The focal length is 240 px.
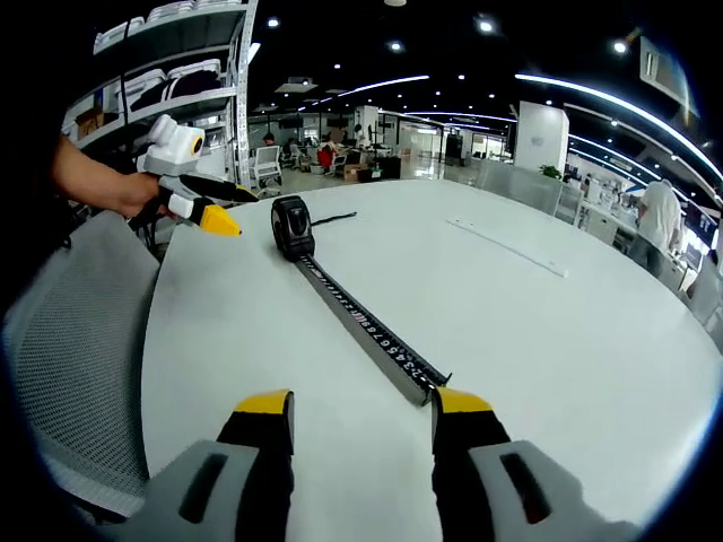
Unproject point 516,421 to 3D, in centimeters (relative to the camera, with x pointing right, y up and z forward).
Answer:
(12.0, -11.3, 13.7)

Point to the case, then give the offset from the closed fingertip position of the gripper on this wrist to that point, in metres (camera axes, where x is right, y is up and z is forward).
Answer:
(293, 226), offset (-0.105, 0.136, 0.191)

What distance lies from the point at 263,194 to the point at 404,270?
164.81 inches

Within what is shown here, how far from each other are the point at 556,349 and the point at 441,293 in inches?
6.30

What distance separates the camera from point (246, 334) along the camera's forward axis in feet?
0.704

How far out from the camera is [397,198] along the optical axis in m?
0.681

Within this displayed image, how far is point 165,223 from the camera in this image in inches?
33.82

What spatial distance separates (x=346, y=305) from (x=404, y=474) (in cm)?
17.2

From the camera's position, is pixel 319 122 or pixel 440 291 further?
pixel 319 122

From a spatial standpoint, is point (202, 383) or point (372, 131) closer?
point (202, 383)

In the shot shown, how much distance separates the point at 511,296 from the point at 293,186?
449.7 cm

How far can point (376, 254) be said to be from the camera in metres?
0.362

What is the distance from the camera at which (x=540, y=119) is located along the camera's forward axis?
317.0 cm

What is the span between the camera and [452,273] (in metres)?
0.322

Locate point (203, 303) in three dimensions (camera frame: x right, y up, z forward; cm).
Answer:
(-20.4, -2.9, 25.1)

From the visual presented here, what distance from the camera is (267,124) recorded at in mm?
4808

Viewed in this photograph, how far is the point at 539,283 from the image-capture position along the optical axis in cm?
30.4

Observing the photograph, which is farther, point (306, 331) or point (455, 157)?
point (455, 157)
